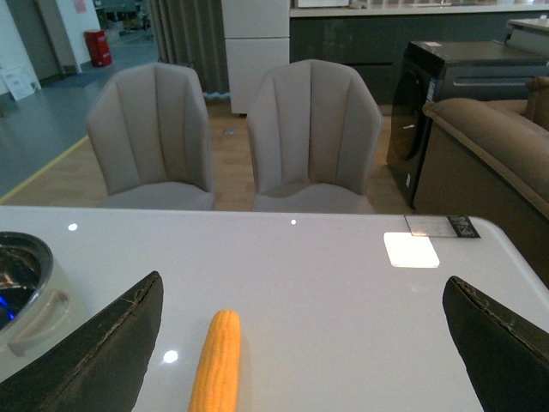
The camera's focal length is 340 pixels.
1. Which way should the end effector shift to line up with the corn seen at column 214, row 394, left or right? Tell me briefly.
I'd say left.
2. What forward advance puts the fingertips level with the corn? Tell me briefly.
Looks like 13.5 cm.
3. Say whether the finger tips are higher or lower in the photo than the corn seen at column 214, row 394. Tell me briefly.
The finger tips are higher in the photo.
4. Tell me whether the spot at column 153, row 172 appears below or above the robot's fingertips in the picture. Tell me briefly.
In the picture, the spot at column 153, row 172 is above the robot's fingertips.
